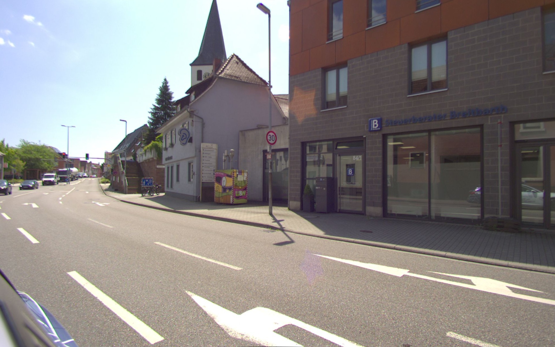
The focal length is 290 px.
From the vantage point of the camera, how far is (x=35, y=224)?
9203mm

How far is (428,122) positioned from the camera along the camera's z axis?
9.44 m

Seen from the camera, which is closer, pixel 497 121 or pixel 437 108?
pixel 497 121

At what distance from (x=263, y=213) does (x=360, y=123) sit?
5.12m

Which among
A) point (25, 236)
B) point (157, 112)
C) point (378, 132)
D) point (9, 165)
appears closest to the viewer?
point (25, 236)

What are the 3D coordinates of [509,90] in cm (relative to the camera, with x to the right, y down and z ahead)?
(666, -223, 812)

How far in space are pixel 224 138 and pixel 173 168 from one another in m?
6.55

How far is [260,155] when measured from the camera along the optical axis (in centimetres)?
1772

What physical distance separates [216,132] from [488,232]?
586 inches

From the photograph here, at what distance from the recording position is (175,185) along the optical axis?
22.3 m

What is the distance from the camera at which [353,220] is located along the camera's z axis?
9.54 m

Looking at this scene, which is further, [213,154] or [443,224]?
[213,154]

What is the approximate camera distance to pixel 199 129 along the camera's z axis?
58.6 feet

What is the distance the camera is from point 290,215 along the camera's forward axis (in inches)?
429

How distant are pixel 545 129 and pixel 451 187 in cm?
274

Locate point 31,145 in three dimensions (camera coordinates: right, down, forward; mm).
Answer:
(-65752, -7254, 78349)

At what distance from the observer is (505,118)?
26.3 ft

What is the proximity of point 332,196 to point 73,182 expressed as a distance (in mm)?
73086

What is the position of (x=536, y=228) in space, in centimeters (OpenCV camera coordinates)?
(709, 147, 777)

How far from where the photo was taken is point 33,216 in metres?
11.4

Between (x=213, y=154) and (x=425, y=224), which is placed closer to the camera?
(x=425, y=224)

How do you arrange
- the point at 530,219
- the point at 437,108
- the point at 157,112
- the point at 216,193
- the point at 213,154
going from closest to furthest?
the point at 530,219 → the point at 437,108 → the point at 216,193 → the point at 213,154 → the point at 157,112

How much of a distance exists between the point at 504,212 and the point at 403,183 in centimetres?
288
